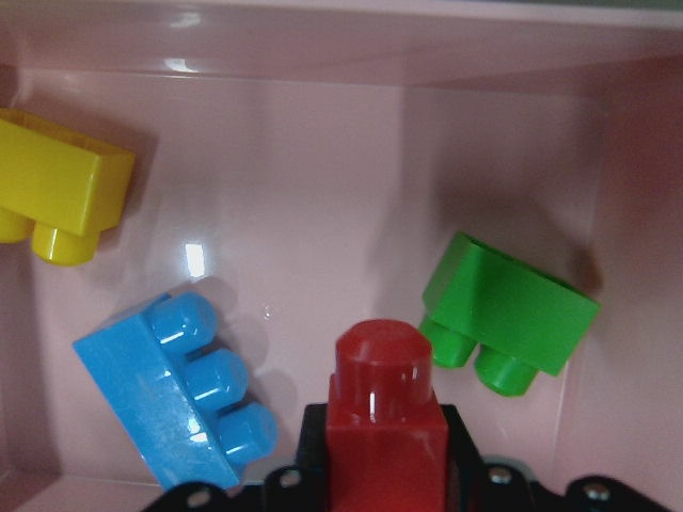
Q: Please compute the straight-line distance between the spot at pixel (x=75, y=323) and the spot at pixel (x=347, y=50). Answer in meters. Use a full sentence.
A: The distance from the spot at pixel (x=75, y=323) to the spot at pixel (x=347, y=50) is 0.20m.
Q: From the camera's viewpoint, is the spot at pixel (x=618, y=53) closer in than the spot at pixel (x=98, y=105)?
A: yes
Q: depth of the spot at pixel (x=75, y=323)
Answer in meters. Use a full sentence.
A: Relative to the camera, the spot at pixel (x=75, y=323) sits at a depth of 0.26m.
